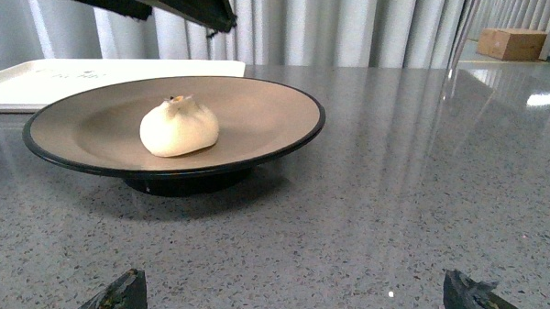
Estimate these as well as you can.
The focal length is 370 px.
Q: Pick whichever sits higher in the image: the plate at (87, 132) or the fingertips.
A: the plate at (87, 132)
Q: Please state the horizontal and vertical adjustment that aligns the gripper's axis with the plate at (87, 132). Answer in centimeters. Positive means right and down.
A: -14.8, 3.3
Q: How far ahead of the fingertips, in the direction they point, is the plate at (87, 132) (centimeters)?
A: 20.9
